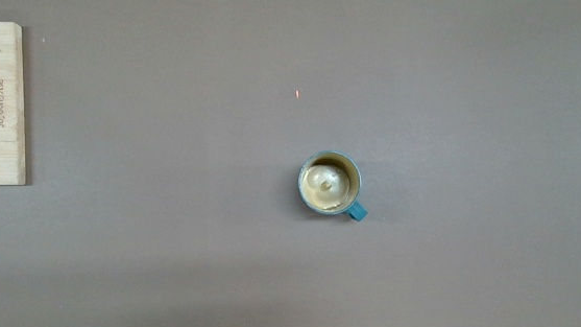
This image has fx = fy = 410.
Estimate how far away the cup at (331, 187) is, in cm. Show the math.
Physical span ≈ 8.7 cm
Opposite edges: (300, 193), (360, 182)
Span in the image = √((360 − 300)² + (193 − 182)²) = 61 px
Depth = focal length × physical span ÷ span in the image = 410 × 8.7 ÷ 61 = 58.5 cm
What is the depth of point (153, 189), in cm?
62.0
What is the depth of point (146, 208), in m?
0.621
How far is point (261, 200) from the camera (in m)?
0.622
